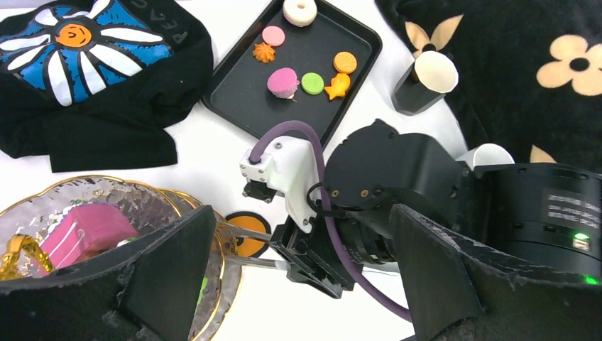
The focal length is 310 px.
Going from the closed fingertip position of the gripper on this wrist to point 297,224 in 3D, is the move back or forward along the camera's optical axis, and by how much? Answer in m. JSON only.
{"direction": "forward", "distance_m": 0.101}

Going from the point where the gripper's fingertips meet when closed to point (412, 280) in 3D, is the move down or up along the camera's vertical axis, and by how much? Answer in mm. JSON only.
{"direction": "down", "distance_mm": 23}

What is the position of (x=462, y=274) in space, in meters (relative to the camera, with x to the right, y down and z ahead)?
(0.042, 0.027, 0.081)

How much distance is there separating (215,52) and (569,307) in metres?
0.62

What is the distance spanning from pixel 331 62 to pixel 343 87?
6.8cm

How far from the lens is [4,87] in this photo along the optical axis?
39.9 cm

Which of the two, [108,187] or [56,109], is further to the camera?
[56,109]

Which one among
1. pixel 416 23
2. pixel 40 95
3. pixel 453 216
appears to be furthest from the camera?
pixel 416 23

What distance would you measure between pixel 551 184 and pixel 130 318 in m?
0.21

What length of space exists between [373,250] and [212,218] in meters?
0.14

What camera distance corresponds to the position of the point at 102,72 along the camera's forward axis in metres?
0.46

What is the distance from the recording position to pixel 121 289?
7.2 centimetres

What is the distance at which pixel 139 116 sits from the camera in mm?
471

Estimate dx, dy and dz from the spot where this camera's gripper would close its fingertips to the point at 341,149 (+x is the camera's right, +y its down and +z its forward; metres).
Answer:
(0.025, -0.033, 0.051)

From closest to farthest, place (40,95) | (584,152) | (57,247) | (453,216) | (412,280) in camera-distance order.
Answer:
1. (412,280)
2. (453,216)
3. (57,247)
4. (40,95)
5. (584,152)

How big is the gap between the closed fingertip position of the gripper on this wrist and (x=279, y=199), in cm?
37.7

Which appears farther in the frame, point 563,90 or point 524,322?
point 563,90

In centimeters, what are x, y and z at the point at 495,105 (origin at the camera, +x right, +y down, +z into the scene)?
(35.7, -12.5, 57.5)

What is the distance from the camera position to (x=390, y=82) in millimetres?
642

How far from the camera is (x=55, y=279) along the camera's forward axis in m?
0.06

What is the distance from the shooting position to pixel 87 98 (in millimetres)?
464

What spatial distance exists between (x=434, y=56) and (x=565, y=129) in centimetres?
24.4

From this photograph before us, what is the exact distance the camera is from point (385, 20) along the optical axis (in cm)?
68.7

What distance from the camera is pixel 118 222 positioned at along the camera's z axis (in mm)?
237

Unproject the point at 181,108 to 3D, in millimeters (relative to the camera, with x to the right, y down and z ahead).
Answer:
(-203, -103, 496)

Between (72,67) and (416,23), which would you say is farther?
(416,23)

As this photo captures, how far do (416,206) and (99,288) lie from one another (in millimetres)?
140
